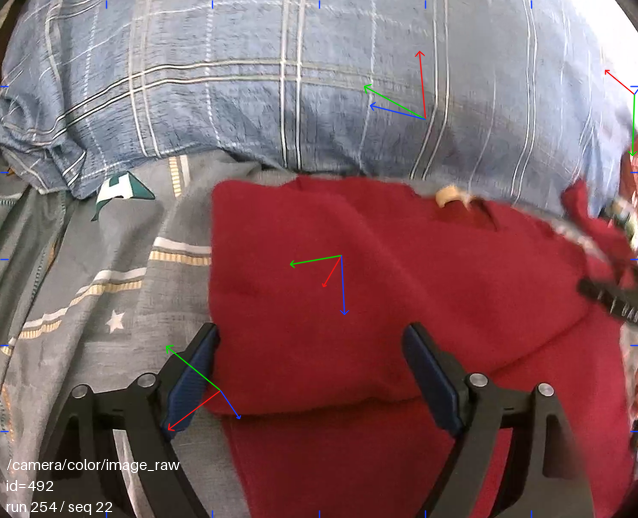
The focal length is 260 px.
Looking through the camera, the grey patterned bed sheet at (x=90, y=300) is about 0.117 m away.
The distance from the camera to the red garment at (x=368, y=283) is 0.138 m.
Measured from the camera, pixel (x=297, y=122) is 0.220 m away.
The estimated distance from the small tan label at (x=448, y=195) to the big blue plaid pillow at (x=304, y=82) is 0.172 m.
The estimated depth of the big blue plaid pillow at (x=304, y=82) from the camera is 0.195 m.
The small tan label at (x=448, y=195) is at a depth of 0.232 m.
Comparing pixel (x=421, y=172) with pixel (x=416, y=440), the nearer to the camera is pixel (x=416, y=440).
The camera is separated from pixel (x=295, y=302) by 0.128 m.
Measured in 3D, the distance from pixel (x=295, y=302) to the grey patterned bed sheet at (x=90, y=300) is 0.130 m.
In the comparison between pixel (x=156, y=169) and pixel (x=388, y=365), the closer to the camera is pixel (x=388, y=365).
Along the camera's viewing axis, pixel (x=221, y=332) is 0.114 m out.
